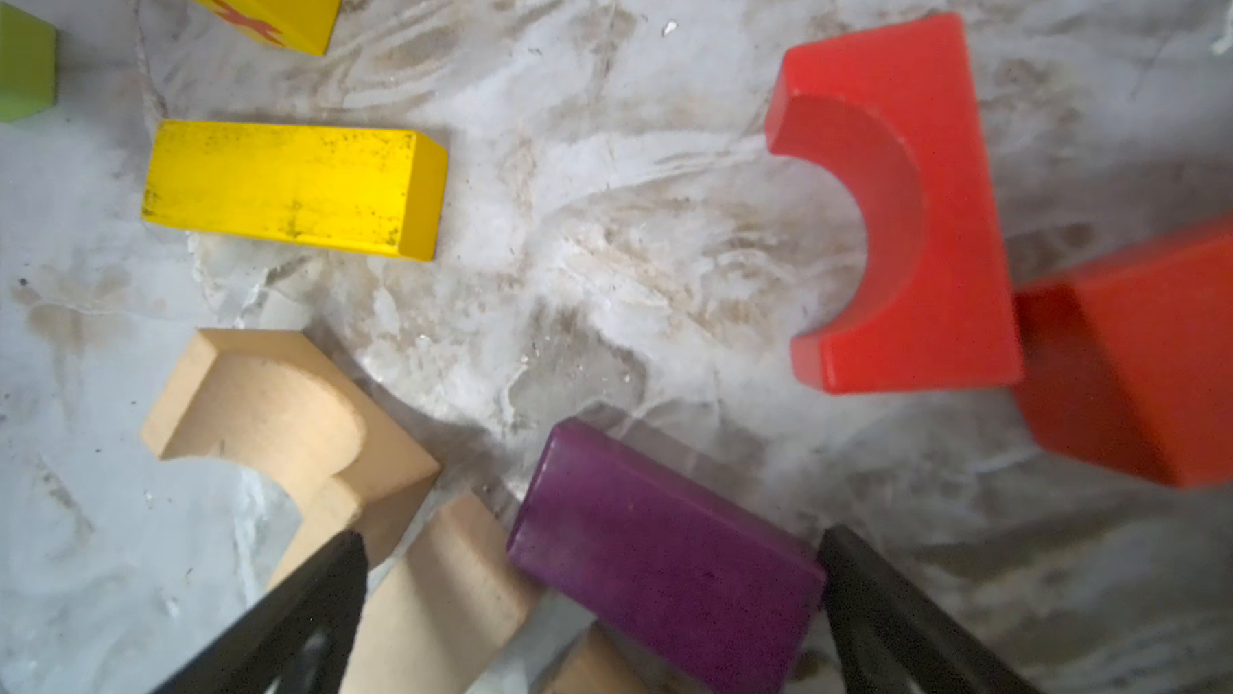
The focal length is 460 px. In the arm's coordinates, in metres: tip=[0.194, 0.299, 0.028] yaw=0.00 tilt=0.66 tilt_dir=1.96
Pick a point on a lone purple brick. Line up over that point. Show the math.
Lone purple brick: at (663, 567)
Where the gripper would land: (596, 554)
Offset right in the image ≈ 0.014 m
Offset up in the image ≈ -0.001 m
Image right, in the arm's axes = (cos(yaw), sin(yaw)) = (cos(0.00), sin(0.00)) = (1.000, 0.000)
Image up, in the arm's axes = (-sin(yaw), cos(yaw)) = (0.000, 1.000)
Move = offset right × image right + offset up × image up = 0.014 × (1.000, 0.000) + (-0.001) × (0.000, 1.000) = (0.014, -0.001) m
New position = tip + move = (0.194, 0.299) + (0.014, -0.001) = (0.208, 0.298) m
Length of the move = √(0.014² + (-0.001)²) = 0.014 m
Already lined up (within 0.02 m)? 0.014 < 0.02, so yes
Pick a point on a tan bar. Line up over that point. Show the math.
Tan bar: at (444, 601)
Where the gripper would land: (596, 554)
Offset right in the image ≈ -0.034 m
Offset up in the image ≈ -0.013 m
Image right, in the arm's axes = (cos(yaw), sin(yaw)) = (cos(0.00), sin(0.00)) = (1.000, 0.000)
Image up, in the arm's axes = (-sin(yaw), cos(yaw)) = (0.000, 1.000)
Move = offset right × image right + offset up × image up = -0.034 × (1.000, 0.000) + (-0.013) × (0.000, 1.000) = (-0.034, -0.013) m
New position = tip + move = (0.194, 0.299) + (-0.034, -0.013) = (0.160, 0.286) m
Length of the move = √((-0.034)² + (-0.013)²) = 0.036 m
Already lined up (within 0.02 m)? 0.036 ≥ 0.02, so no
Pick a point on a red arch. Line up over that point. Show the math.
Red arch: at (928, 203)
Where the gripper would land: (596, 554)
Offset right in the image ≈ 0.058 m
Offset up in the image ≈ 0.061 m
Image right, in the arm's axes = (cos(yaw), sin(yaw)) = (cos(0.00), sin(0.00)) = (1.000, 0.000)
Image up, in the arm's axes = (-sin(yaw), cos(yaw)) = (0.000, 1.000)
Move = offset right × image right + offset up × image up = 0.058 × (1.000, 0.000) + 0.061 × (0.000, 1.000) = (0.058, 0.061) m
New position = tip + move = (0.194, 0.299) + (0.058, 0.061) = (0.252, 0.360) m
Length of the move = √(0.058² + 0.061²) = 0.084 m
Already lined up (within 0.02 m)? 0.084 ≥ 0.02, so no
